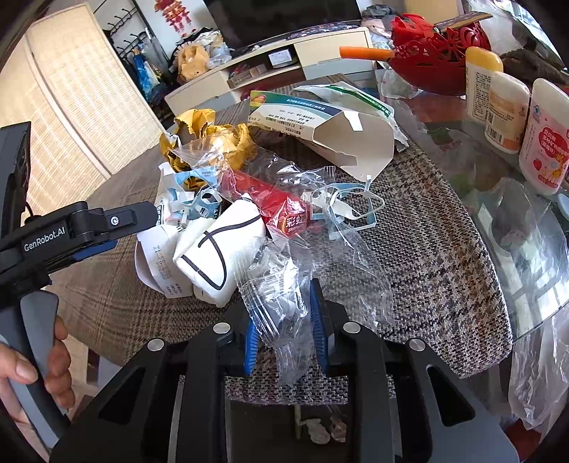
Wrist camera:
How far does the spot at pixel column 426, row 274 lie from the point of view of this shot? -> Estimated at 4.3 inches.
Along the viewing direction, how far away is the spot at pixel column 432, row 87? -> Depth: 8.6 inches.
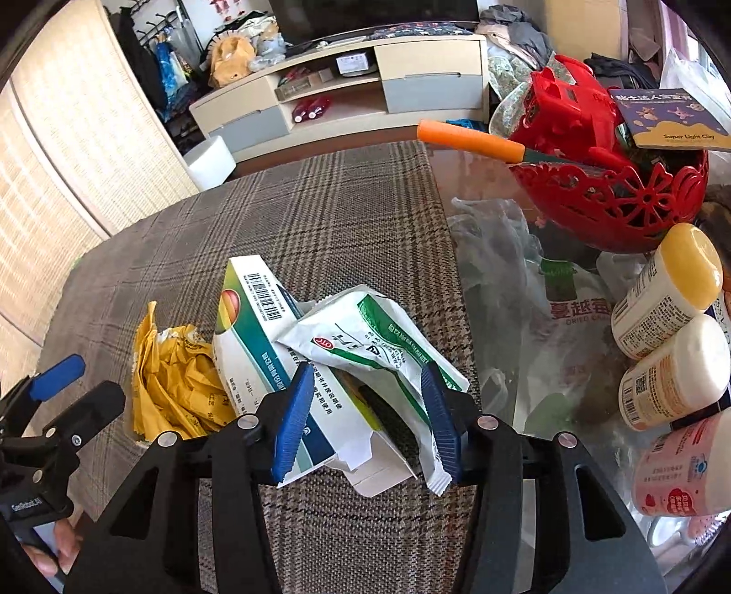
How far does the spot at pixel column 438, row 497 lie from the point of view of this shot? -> Estimated at 5.0 inches.
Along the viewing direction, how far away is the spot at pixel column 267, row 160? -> Depth: 50.2 inches.
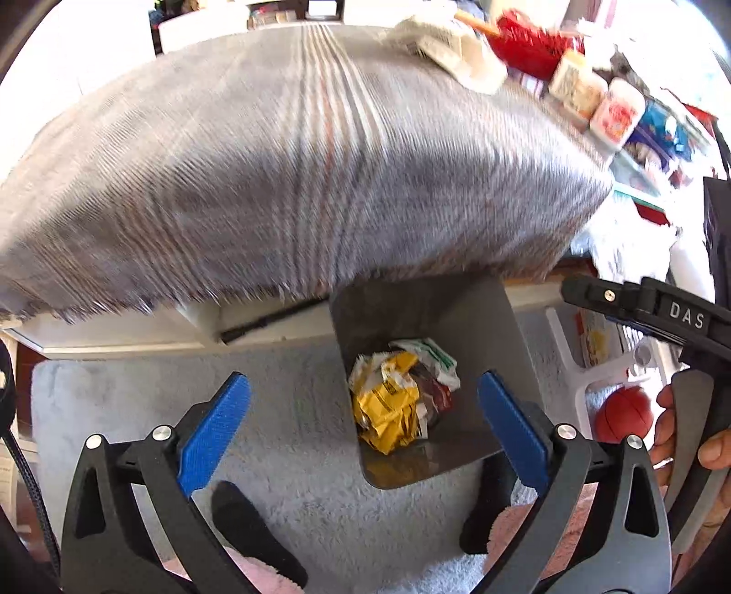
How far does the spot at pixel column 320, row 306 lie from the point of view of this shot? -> Estimated at 18.0 inches.
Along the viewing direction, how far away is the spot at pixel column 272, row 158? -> Depth: 5.1 inches.
